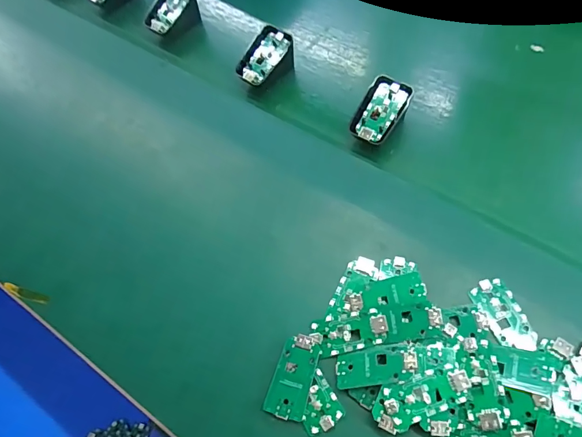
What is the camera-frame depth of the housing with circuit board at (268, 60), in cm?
47.4
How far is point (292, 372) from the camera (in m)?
0.32
